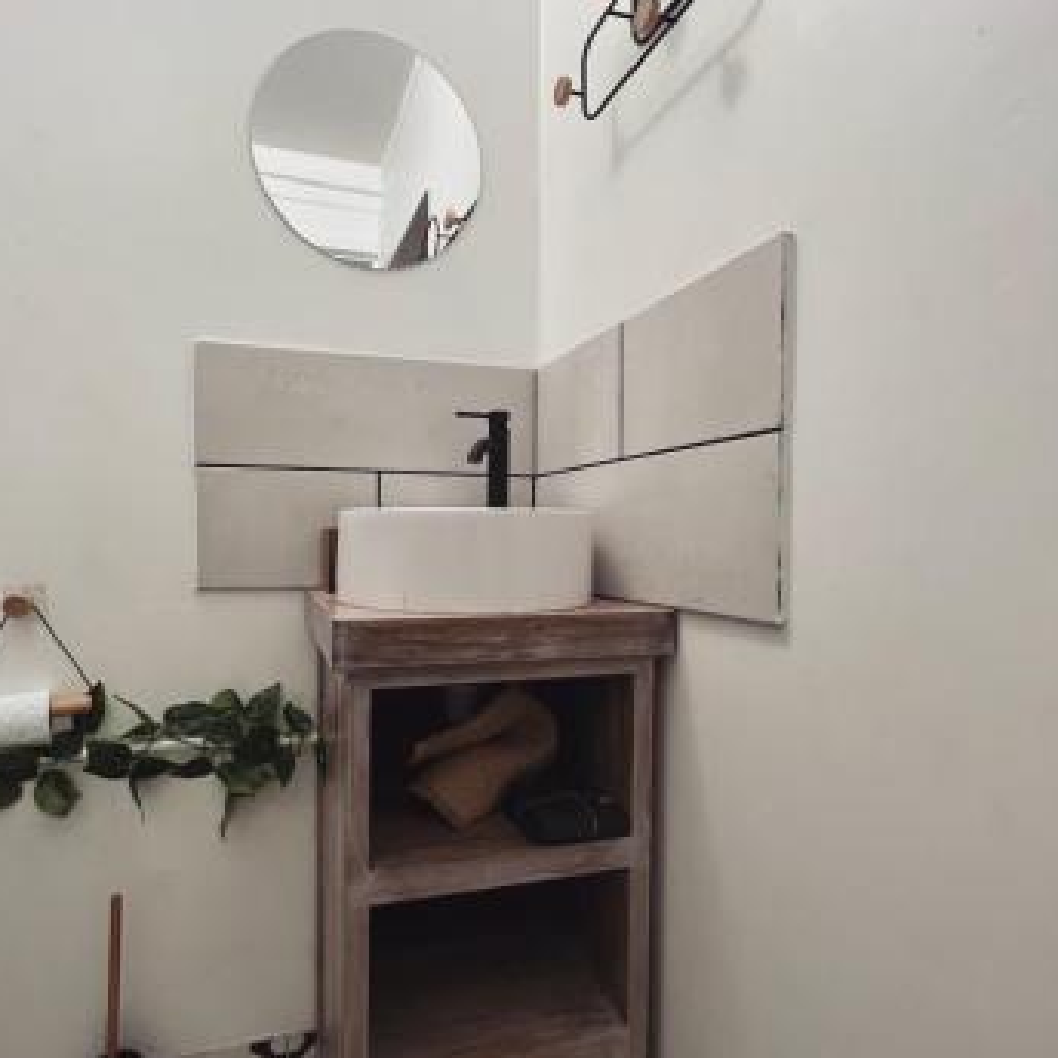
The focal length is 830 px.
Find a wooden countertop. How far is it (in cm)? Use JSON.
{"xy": [484, 635], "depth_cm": 92.9}
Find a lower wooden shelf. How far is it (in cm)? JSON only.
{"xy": [484, 1013], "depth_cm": 104.6}
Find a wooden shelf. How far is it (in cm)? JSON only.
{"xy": [472, 856], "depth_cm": 97.1}
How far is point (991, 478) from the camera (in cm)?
64.8
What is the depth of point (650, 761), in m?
1.01
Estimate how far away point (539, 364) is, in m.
1.36
